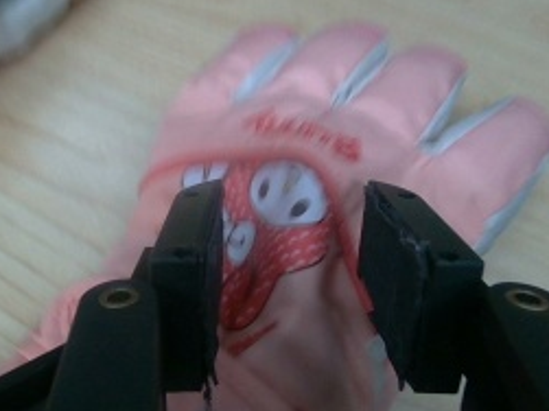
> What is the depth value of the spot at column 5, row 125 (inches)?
Maybe 6.4 inches.
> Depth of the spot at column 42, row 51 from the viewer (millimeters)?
Maybe 178 millimeters.
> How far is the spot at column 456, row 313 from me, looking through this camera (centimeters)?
It's roughly 7.6 centimeters from the lens.
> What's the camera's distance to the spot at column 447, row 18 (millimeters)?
The camera is 217 millimeters from the spot at column 447, row 18.
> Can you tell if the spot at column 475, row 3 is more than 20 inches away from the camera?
No.
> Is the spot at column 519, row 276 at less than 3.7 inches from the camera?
No.
